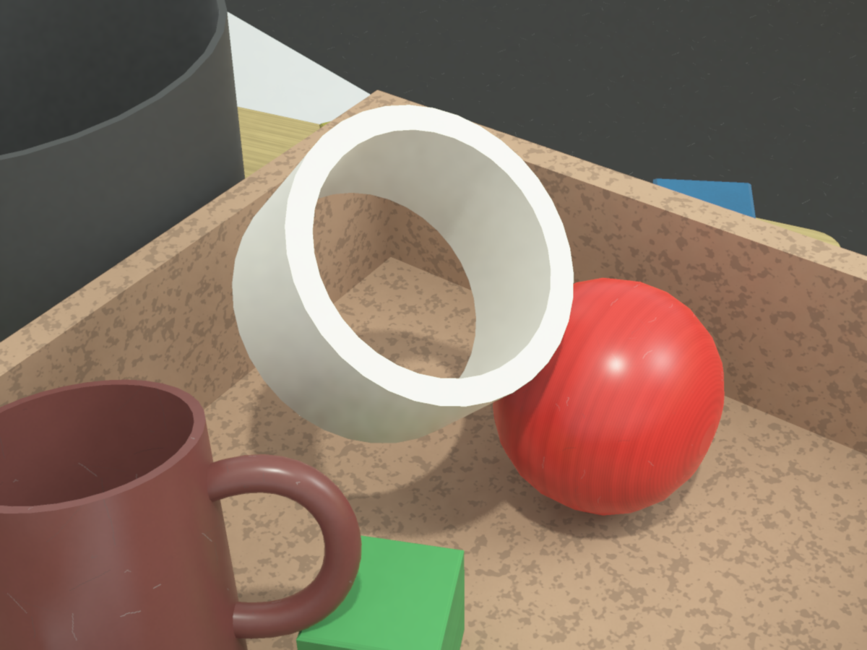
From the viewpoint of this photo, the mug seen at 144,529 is 29.6 cm away.
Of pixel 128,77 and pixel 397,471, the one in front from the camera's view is pixel 397,471.
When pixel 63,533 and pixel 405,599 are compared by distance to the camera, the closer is pixel 63,533.
